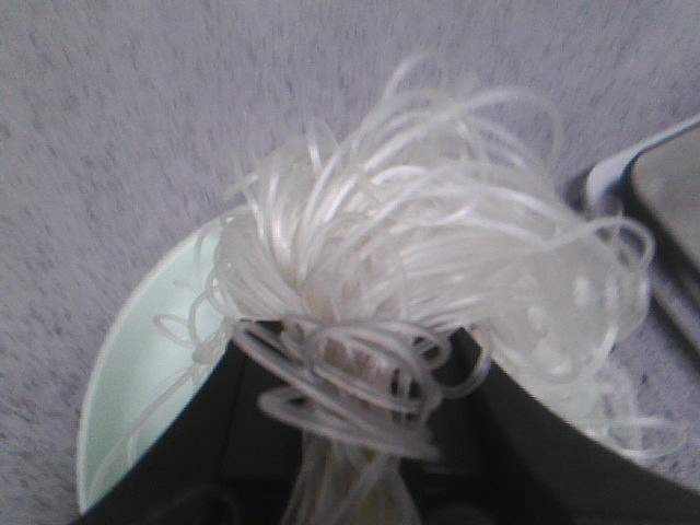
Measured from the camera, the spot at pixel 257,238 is 125 mm away.
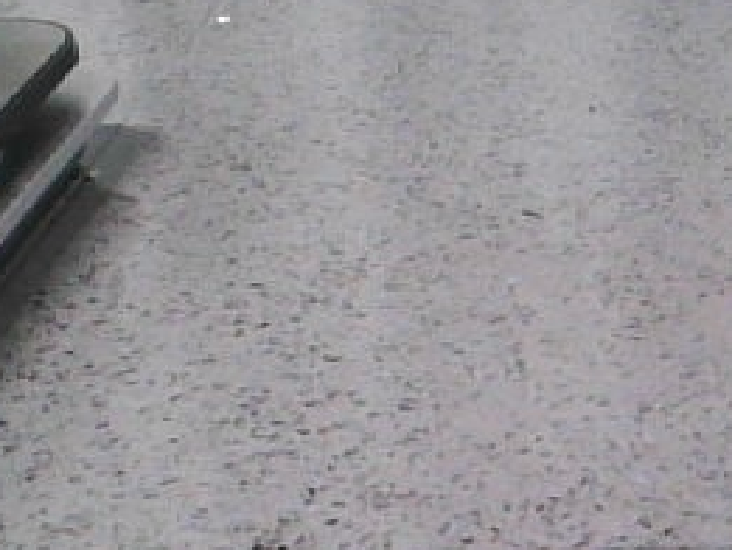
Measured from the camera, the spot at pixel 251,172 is 384 mm away.
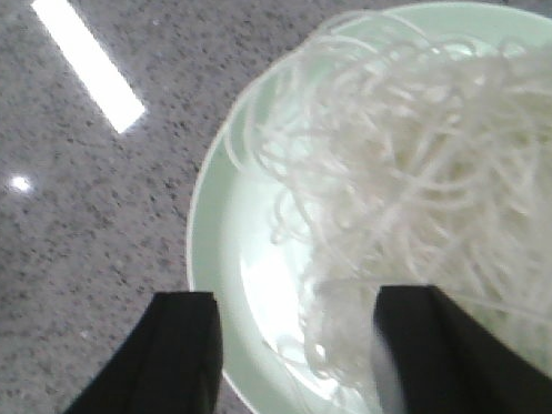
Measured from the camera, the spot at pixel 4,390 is 263 mm away.
